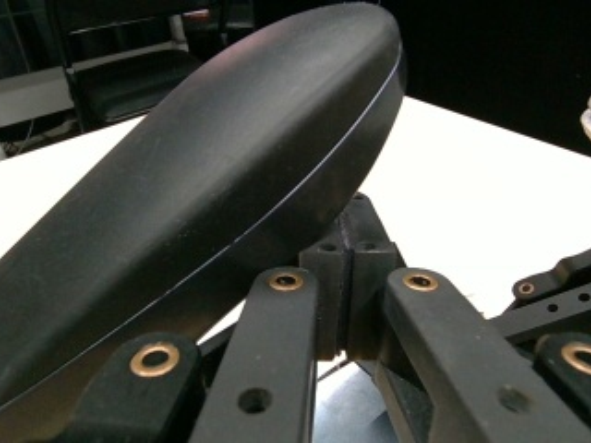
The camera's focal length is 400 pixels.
Query: Which has the lower depth value, the point at (473, 344) or the point at (490, 41)?
Result: the point at (473, 344)
Query: Which is closer to where the photo was taken from, the point at (542, 270) or the point at (263, 303)?
Result: The nearer one is the point at (263, 303).
Query: the depth at the point at (113, 37)? Roughly is fine.
Result: It's 1572 millimeters away.
